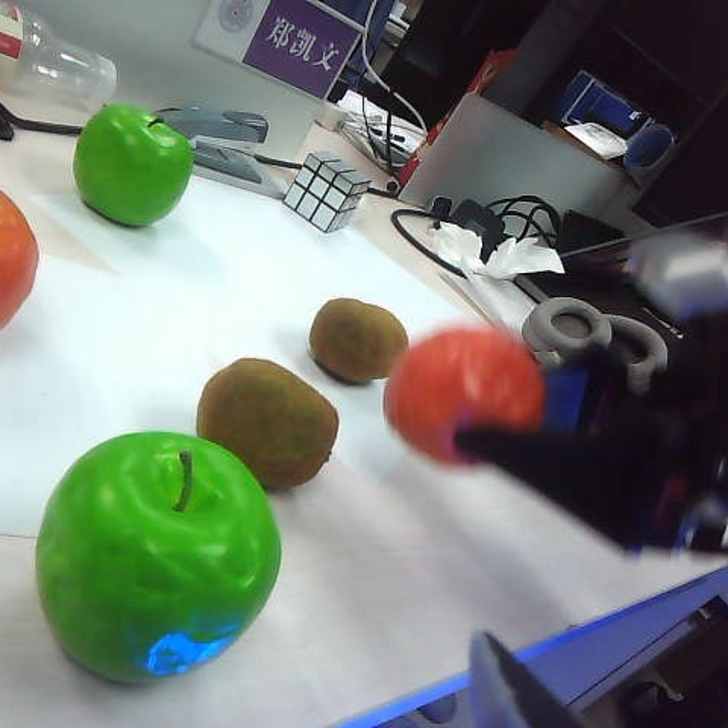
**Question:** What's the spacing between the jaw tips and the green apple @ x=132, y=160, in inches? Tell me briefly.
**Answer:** Estimated at 16 in.

